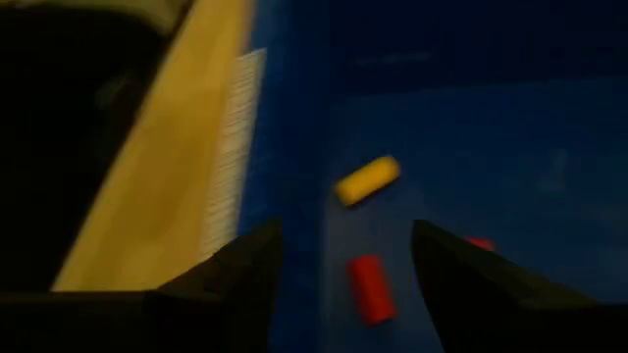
**Question:** How much reach is still needed along the approach axis to get level with the red plastic block @ (371, 292)? A rough figure will do.
**Answer:** The red plastic block @ (371, 292) is 14 centimeters ahead.

**Question:** By how much, and which way, is the yellow block @ (378, 173) off to the side of the gripper? A rough figure will do.
**Answer:** It's 5 centimeters to the right.

**Question:** I'd like the distance from the camera to the yellow block @ (378, 173). A rough figure will do.
**Answer:** That's 34 centimeters.

**Question:** Sideways and up-down adjustment to point the claw at the red plastic block @ (371, 292)? A rough figure will do.
**Answer:** Shift it 4 centimeters to the right and 14 centimeters down.

